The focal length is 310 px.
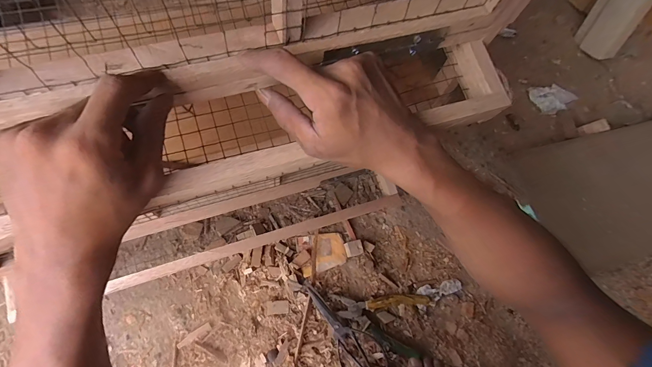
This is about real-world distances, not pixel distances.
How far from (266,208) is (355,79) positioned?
494 mm

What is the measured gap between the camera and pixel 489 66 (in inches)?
12.32

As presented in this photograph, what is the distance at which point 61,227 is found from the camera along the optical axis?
7.25 inches

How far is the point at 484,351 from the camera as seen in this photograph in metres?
0.59

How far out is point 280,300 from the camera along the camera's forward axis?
596 millimetres

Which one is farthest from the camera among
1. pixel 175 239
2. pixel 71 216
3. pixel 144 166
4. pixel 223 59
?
pixel 175 239

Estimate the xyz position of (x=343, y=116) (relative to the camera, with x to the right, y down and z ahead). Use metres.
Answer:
(0.012, -0.045, 0.212)

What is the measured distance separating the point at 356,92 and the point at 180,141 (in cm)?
16.2

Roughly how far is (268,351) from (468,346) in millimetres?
376

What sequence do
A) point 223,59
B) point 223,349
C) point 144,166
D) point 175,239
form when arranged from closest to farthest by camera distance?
point 144,166, point 223,59, point 223,349, point 175,239

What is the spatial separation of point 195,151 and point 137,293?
43.5cm

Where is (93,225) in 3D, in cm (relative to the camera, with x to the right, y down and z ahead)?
(-14.2, 2.6, 19.2)

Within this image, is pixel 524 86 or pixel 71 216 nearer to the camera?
pixel 71 216

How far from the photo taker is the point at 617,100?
84.2 cm

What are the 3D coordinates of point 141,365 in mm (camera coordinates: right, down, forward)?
(-312, 307, 527)

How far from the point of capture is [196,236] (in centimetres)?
62.2

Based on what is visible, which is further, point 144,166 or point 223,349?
point 223,349

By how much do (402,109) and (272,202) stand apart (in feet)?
1.55

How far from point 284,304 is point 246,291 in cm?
7.6

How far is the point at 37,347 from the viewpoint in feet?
0.64

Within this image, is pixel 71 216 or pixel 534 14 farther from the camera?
pixel 534 14

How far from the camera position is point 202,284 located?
0.59 meters

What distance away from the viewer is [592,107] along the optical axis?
83.9cm
